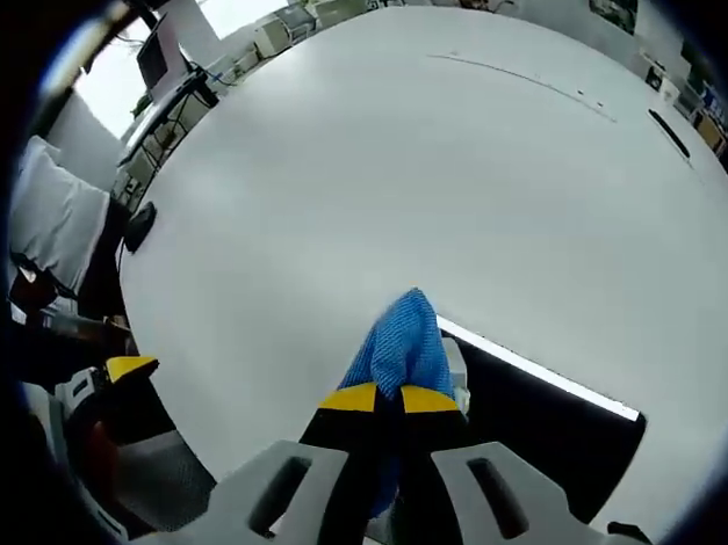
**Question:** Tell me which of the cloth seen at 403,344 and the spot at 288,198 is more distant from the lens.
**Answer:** I'd go with the spot at 288,198.

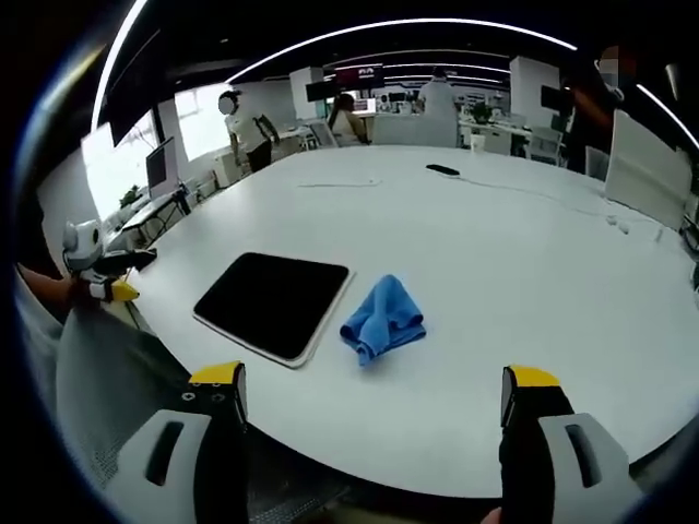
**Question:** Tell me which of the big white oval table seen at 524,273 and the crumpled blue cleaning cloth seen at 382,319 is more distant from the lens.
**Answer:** I'd go with the big white oval table.

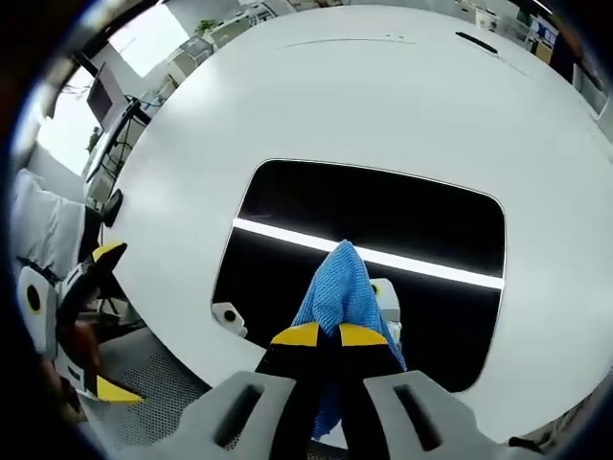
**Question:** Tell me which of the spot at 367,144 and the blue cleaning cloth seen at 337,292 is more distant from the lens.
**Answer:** I'd go with the spot at 367,144.

